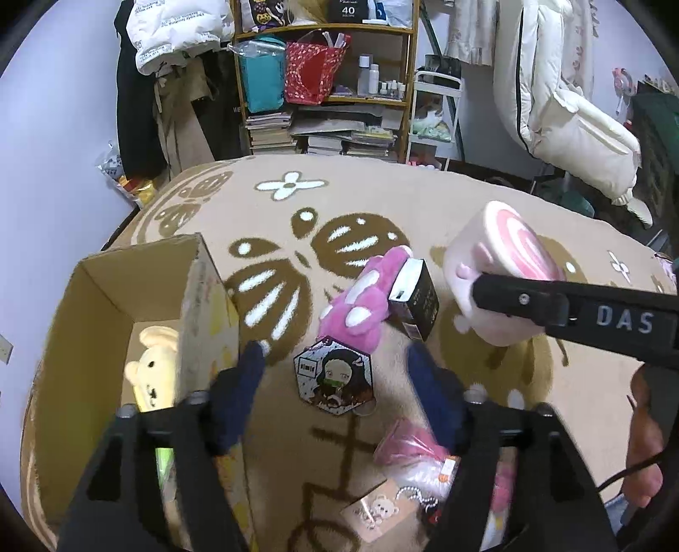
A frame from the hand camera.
extra camera distance the beige rug at pixel (425, 204) compared to the small black box at pixel (416, 302): 0.174 m.
range to the pale yellow plush bear at pixel (151, 374): 0.155 m.
the open cardboard box at pixel (127, 297) observed depth: 0.200 m.
